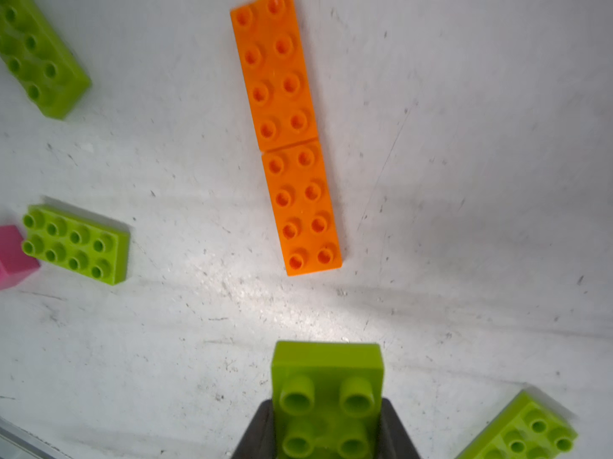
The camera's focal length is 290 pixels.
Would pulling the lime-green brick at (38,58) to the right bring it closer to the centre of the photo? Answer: Yes.
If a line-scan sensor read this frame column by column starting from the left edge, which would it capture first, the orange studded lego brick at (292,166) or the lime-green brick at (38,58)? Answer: The lime-green brick.
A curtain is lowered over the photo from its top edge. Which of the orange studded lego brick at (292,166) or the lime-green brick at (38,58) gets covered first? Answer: The lime-green brick.
